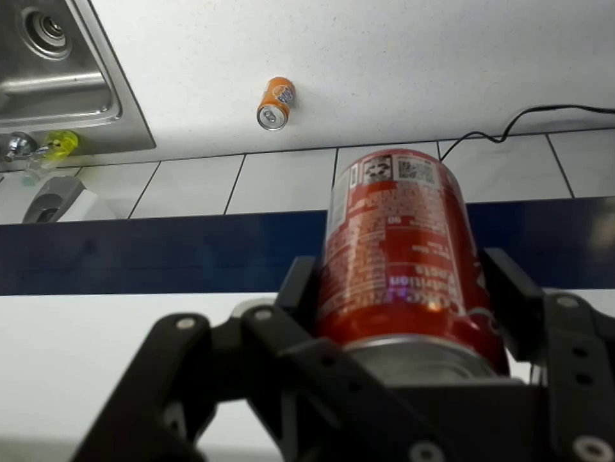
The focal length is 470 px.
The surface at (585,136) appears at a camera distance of 88.2 centimetres.
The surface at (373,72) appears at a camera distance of 85.7 centimetres.
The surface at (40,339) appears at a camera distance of 34.9 centimetres.
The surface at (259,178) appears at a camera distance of 95.5 centimetres.
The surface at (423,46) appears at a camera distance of 81.4 centimetres.
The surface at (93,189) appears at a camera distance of 102.4 centimetres.
